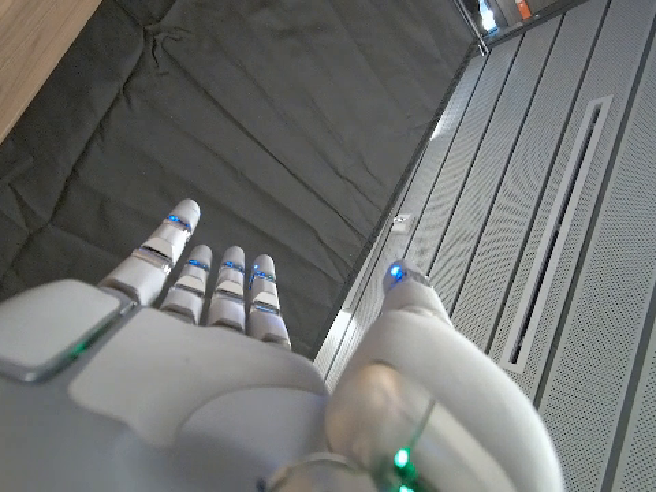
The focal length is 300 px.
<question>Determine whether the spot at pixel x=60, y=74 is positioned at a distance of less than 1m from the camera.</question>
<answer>yes</answer>
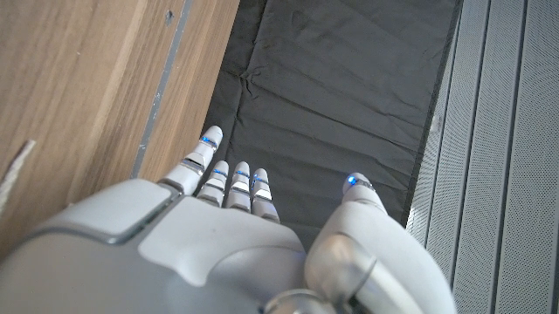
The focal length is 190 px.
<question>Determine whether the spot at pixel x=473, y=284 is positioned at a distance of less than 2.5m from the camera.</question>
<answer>yes</answer>
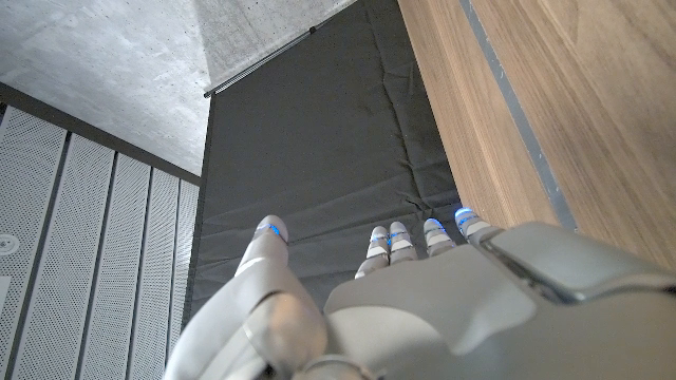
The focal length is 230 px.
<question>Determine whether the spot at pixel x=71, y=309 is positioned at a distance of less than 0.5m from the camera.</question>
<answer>no</answer>
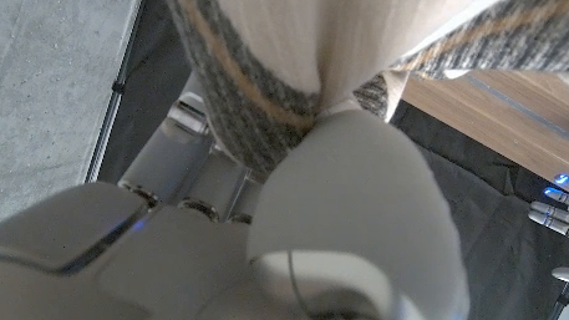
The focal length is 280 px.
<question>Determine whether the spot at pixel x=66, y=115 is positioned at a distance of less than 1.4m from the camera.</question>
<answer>yes</answer>
